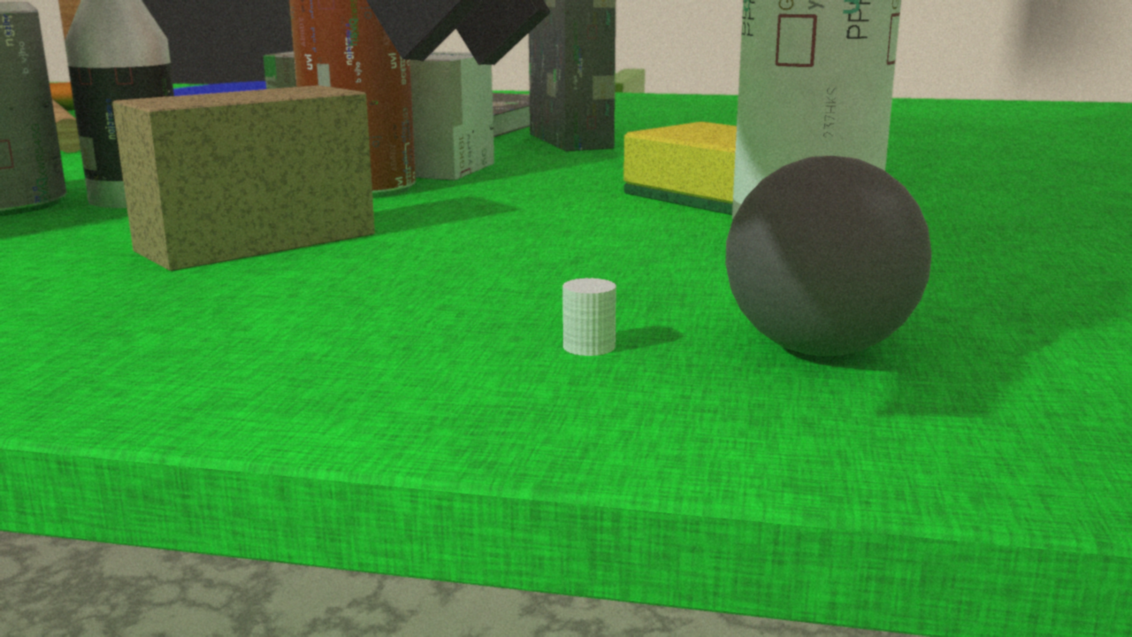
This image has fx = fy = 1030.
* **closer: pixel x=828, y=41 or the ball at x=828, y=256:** The ball at x=828, y=256.
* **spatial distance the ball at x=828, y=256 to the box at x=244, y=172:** 27 centimeters.
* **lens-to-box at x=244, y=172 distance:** 46 centimeters.
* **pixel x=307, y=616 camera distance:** 161 centimeters.
